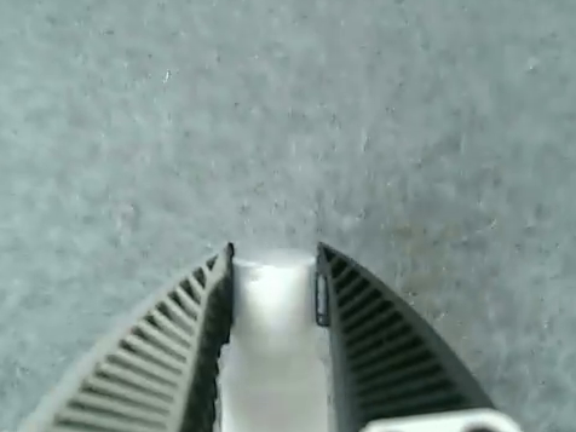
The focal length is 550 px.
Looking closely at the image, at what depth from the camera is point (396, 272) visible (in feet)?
1.049

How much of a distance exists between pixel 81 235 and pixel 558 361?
278 millimetres

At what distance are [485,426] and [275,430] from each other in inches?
2.82

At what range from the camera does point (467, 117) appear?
1.157ft

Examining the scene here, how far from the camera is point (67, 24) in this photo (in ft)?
1.208

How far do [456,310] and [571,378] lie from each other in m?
0.071

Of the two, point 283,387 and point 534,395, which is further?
point 534,395

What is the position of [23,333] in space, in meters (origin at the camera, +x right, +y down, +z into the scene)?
(-0.140, 0.062, 0.296)

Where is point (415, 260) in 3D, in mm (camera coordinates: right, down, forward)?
(76, 27, 322)

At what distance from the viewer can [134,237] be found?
0.321 metres

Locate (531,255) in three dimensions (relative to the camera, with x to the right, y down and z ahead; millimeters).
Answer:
(146, 24, 324)

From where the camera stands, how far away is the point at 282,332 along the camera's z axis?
13.2 cm

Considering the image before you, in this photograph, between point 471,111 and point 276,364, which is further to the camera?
point 471,111

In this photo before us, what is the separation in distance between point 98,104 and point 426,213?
0.217m

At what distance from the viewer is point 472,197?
33.6 cm

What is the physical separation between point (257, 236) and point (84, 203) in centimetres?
10.3

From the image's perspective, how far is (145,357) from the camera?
95 millimetres

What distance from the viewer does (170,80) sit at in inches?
14.06

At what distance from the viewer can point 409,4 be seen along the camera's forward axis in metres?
0.384

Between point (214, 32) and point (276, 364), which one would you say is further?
point (214, 32)

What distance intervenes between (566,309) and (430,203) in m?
0.098
